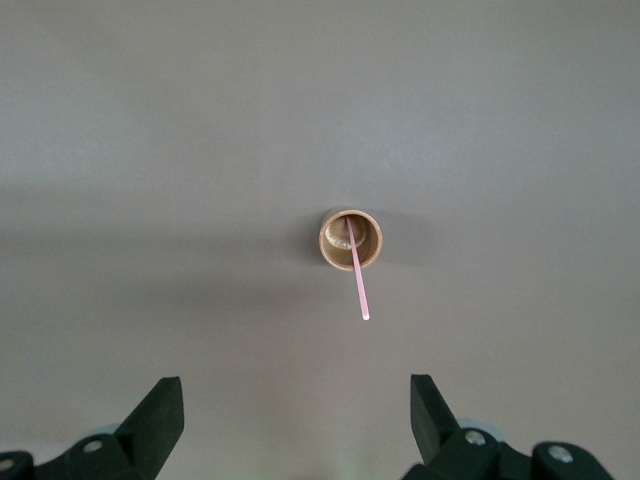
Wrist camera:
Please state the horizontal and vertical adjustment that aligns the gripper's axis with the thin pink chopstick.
Right: 2.4in, up: 0.6in.
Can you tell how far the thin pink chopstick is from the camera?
22.9in.
